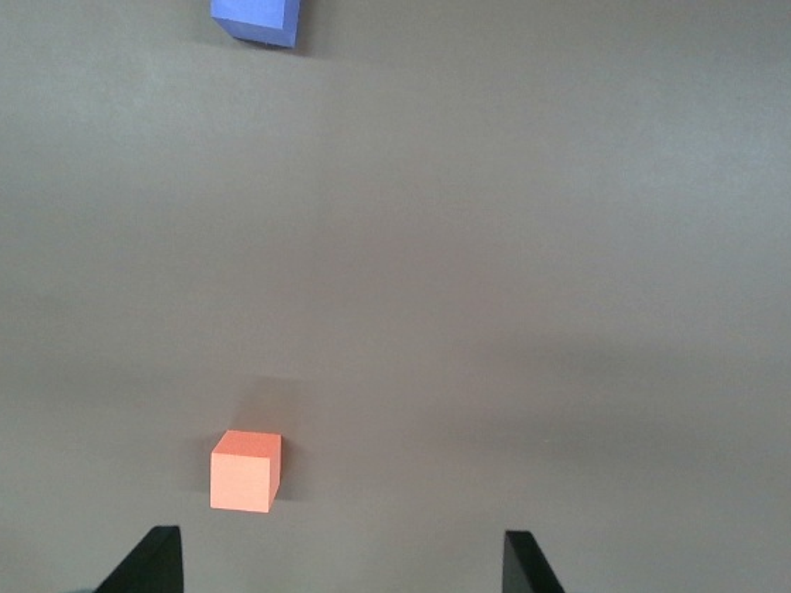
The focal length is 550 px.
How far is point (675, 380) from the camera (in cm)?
58.5
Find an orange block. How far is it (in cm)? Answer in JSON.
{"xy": [245, 470], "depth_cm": 55.4}
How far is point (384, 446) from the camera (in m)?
0.608
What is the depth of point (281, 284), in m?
0.561
